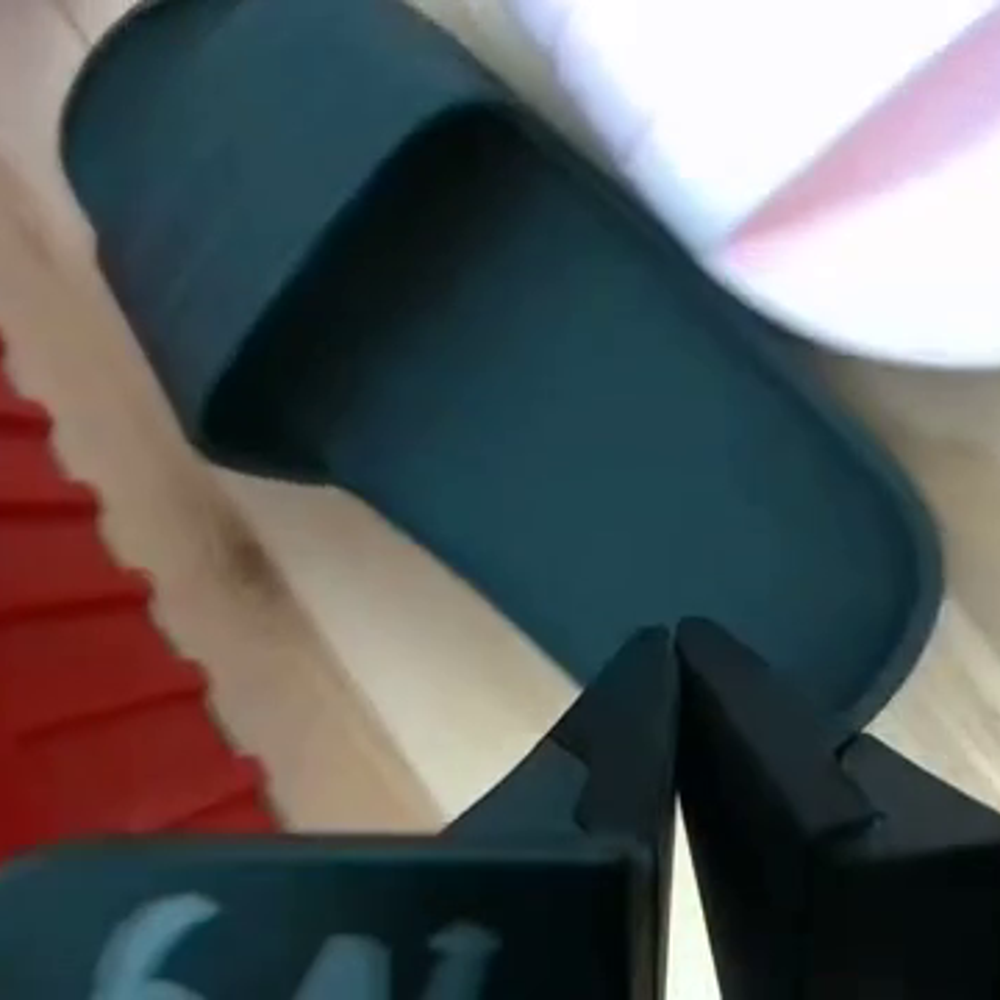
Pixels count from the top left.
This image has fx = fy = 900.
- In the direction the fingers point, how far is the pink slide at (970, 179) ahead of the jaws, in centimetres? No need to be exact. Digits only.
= 8
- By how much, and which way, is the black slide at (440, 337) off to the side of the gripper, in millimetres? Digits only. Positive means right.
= -43
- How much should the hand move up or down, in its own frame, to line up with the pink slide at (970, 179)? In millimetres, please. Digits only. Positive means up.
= +56
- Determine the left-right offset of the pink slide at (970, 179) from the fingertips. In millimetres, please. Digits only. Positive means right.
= +57
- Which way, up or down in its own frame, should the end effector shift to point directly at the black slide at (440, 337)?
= up
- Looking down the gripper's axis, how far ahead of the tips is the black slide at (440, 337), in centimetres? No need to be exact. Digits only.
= 9
